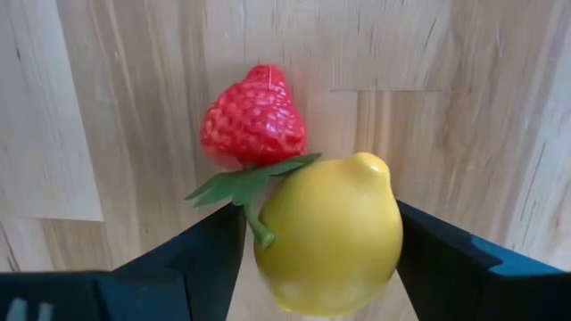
Keeping the red strawberry located at x=252, y=119 fixed, does the gripper need to slide rightward to come in line with it? Return a boolean.
Answer:
false
Out of reach or not: with a 2 cm straight-line reach from the fingertips, is the yellow lemon out of reach? Return a boolean.
Answer:
true
Does the yellow lemon need to move down or up in the image so that it reaches the red strawberry located at x=252, y=119?
Answer:
up
